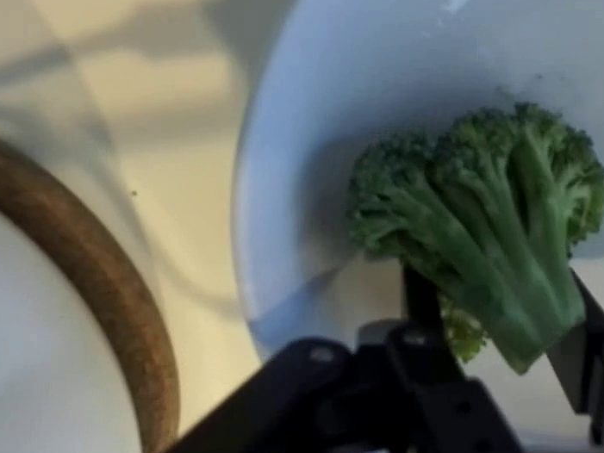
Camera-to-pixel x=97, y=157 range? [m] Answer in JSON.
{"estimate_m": 0.193}

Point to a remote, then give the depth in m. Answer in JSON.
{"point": null, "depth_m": null}

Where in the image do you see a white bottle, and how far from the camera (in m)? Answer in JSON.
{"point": null, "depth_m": null}

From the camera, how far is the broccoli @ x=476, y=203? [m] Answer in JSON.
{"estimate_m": 0.143}

